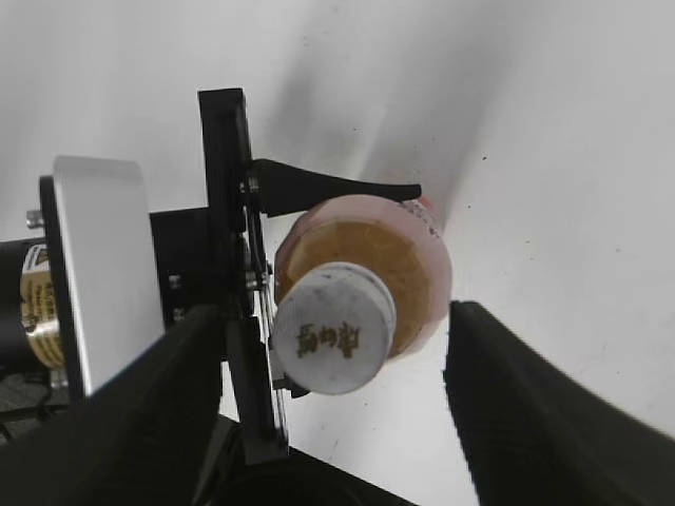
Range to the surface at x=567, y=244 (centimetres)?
30.2 centimetres

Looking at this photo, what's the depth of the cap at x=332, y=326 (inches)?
4.0 inches

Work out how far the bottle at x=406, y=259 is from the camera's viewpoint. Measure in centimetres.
13.4 centimetres

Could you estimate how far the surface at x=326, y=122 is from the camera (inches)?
12.4 inches

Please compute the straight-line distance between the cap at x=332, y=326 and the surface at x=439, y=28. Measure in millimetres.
245 millimetres

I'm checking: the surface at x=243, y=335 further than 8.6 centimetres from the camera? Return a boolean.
true

